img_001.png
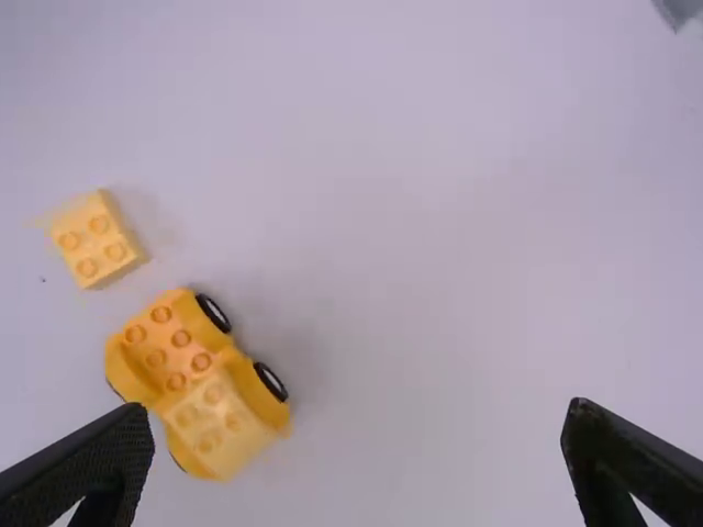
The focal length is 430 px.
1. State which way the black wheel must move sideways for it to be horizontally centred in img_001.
Right.
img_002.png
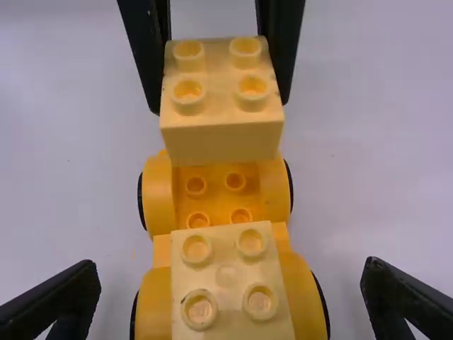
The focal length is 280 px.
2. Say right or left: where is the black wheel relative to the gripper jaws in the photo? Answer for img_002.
Right.
